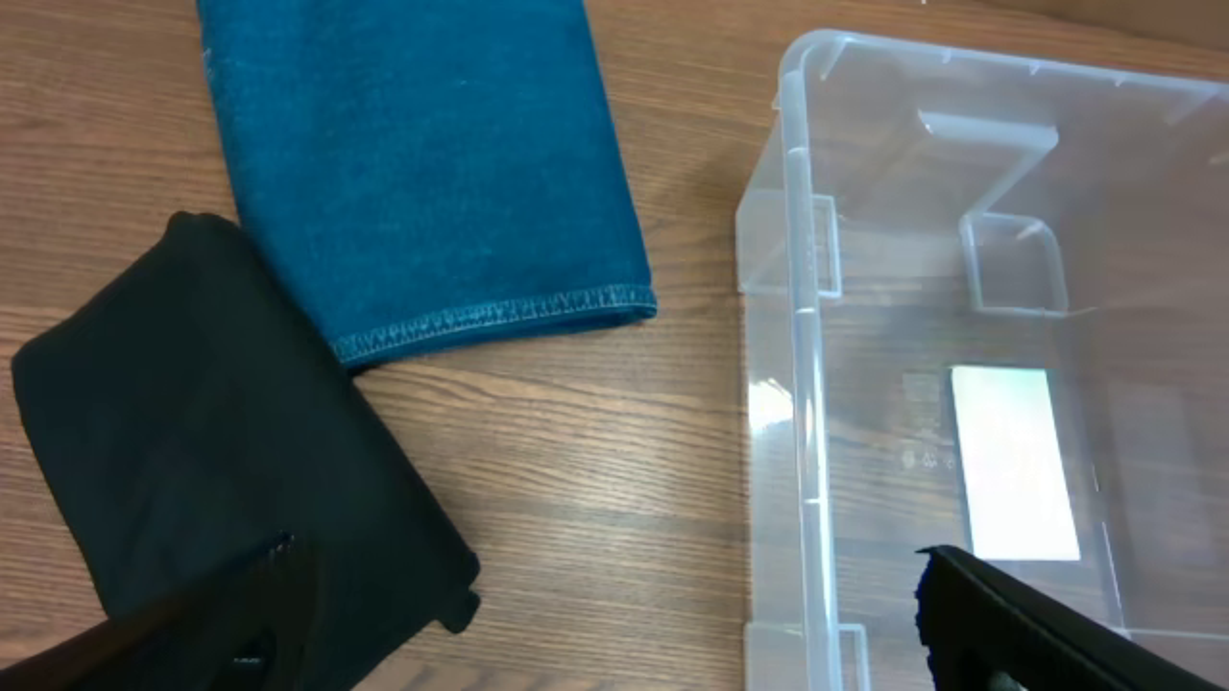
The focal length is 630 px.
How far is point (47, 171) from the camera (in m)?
0.374
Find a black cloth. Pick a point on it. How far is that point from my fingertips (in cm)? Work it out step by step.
Where the fingertips would meet: pixel (611, 568), depth ~ 9.5 cm
Black cloth: pixel (216, 444), depth ~ 29.7 cm
Ahead = object depth - fingertip depth = 29.7 - 9.5 = 20.2 cm
Right of the fingertips ~ -19.2 cm
Down from the fingertips ~ 1.3 cm
Distance = sqrt(ahead**2 + right**2 + down**2) = sqrt(20.2**2 + (-19.2)**2 + 1.3**2) = 27.9 cm
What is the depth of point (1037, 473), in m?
0.406
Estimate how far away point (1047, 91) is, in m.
0.338
